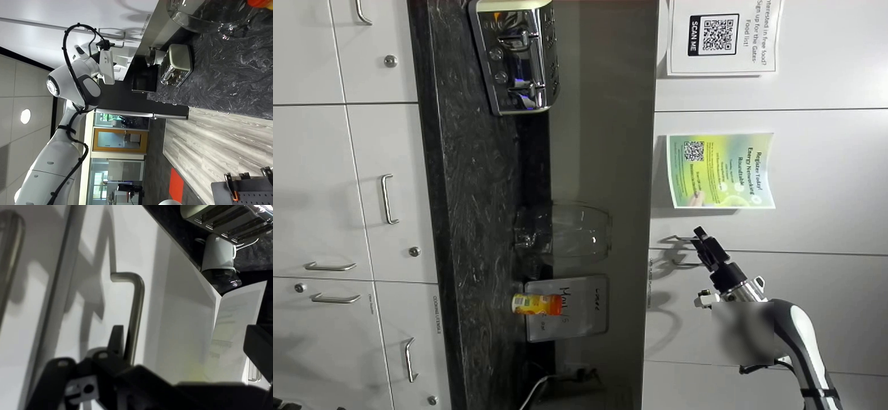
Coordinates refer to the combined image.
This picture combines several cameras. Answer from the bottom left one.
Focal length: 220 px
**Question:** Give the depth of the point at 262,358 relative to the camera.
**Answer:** 13.5cm

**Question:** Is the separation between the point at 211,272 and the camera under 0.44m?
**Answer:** no

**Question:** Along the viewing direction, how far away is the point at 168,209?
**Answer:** 91.0cm

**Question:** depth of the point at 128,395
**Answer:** 9.2cm

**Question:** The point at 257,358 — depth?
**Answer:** 14.2cm

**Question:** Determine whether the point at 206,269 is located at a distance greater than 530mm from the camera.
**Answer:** yes

